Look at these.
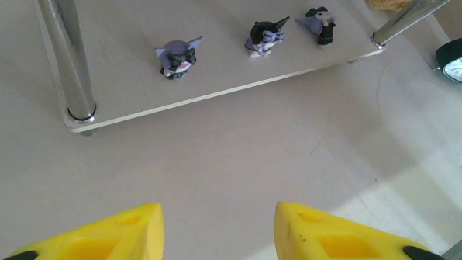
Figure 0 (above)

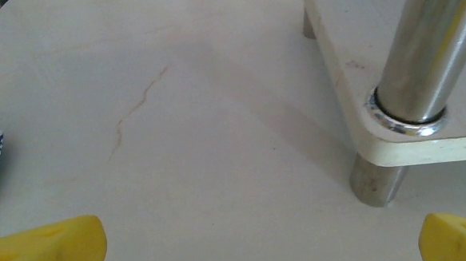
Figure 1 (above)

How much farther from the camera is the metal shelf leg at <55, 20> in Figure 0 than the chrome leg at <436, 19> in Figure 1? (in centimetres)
7.2

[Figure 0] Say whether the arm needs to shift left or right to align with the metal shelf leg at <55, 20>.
left

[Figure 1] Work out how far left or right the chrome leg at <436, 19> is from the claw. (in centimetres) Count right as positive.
5.0

